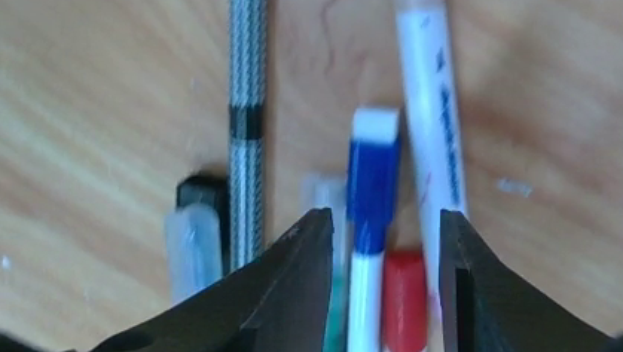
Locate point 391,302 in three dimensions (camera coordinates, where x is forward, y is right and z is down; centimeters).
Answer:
(18.7, 2.4, 3.7)

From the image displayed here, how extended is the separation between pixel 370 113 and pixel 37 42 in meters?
0.103

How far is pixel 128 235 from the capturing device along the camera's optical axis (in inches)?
8.45

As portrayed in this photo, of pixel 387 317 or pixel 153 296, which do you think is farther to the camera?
pixel 153 296

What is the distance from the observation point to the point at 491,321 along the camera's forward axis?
8.0 centimetres

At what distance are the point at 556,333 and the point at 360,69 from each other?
112 mm

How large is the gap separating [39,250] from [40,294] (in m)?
0.017

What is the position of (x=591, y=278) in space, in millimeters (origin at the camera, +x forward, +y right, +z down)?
(174, 80, 30)

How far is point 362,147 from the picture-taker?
174mm

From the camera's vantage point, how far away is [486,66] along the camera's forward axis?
0.164m

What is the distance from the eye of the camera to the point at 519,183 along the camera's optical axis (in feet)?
0.563

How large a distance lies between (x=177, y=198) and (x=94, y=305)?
0.060m

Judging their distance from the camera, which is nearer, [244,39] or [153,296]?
[244,39]

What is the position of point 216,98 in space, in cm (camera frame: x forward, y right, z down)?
(19.0, -2.7, -2.3)

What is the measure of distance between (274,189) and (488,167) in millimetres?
63

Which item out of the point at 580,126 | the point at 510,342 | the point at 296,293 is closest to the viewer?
the point at 510,342

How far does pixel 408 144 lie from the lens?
0.177 meters

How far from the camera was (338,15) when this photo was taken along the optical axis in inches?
6.75

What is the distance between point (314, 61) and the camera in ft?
0.583

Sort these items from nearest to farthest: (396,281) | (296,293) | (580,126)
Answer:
(296,293), (580,126), (396,281)

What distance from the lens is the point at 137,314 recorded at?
22.4 centimetres

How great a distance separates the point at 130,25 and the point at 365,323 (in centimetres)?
10.9

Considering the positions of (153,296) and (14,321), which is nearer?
(153,296)
